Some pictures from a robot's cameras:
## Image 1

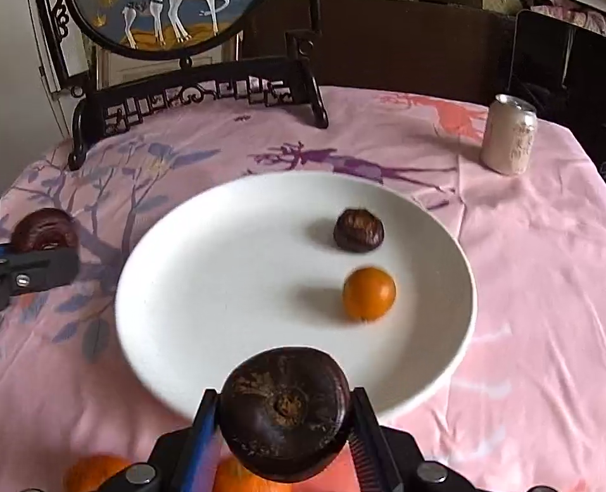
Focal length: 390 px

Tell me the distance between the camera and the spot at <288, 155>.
Roughly 46.1cm.
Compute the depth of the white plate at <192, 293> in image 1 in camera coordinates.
29.1cm or so.
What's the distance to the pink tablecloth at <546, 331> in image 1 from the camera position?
That's 25.0cm.
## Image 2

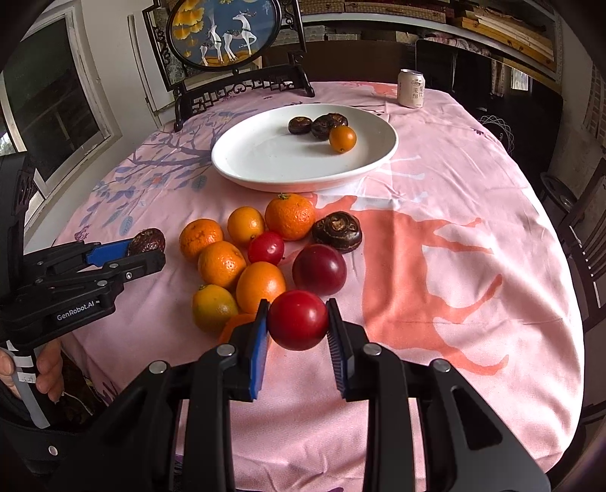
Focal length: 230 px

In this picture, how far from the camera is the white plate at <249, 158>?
I'd say 31.1cm.
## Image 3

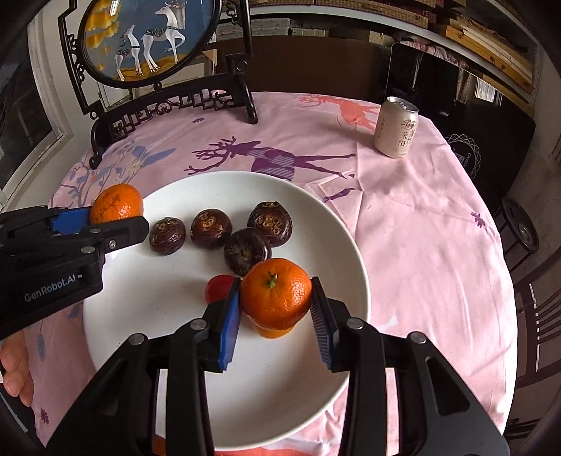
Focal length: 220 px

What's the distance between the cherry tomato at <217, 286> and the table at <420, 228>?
My estimate is 21.9cm.
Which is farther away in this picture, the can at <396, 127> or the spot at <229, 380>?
The can at <396, 127>, I'd say.
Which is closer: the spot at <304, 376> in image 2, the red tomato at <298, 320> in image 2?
That would be the red tomato at <298, 320> in image 2.
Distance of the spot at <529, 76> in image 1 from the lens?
88.7cm or so.
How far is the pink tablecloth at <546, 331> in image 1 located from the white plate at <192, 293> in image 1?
Looks like 27.7cm.
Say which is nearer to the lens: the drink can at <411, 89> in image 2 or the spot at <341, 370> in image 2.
Going with the spot at <341, 370> in image 2.
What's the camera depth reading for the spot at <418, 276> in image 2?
Estimated at 17.1cm.
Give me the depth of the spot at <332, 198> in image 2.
24.0cm.
